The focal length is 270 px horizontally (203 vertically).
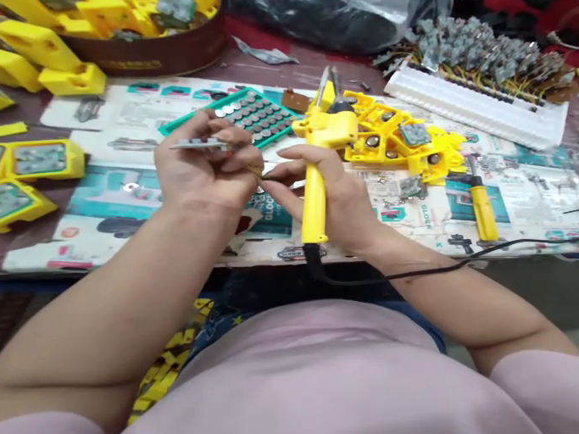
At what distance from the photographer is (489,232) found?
27.3cm

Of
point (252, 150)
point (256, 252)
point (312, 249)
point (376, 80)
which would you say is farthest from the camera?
point (376, 80)

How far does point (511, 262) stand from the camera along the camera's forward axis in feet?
2.996

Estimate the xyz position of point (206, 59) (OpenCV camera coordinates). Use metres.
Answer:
(-0.106, -0.271, 0.351)

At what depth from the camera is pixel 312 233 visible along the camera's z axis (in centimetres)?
19.3

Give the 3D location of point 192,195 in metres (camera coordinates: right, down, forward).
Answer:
(-0.067, -0.022, 0.216)

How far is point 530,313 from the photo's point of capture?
0.205 meters

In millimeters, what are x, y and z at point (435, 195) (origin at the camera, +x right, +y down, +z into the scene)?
(183, -33, 305)

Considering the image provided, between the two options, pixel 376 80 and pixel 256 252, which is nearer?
pixel 256 252

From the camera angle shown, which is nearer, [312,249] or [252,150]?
[312,249]

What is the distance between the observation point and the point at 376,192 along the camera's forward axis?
30.9cm

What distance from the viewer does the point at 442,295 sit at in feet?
0.717

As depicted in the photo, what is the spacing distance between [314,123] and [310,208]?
0.091 metres

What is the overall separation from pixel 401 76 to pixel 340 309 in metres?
0.445

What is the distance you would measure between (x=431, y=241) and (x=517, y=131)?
0.274m

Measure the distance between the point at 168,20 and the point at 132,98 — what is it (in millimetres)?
136

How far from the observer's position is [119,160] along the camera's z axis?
0.328m

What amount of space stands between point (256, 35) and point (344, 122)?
0.337 metres

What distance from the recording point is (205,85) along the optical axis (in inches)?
14.10

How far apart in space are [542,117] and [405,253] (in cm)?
39.1

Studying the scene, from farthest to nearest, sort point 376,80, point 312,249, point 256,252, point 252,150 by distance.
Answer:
point 376,80
point 256,252
point 252,150
point 312,249

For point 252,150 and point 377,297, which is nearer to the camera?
point 252,150

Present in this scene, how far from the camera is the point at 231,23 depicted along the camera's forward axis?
15.51 inches
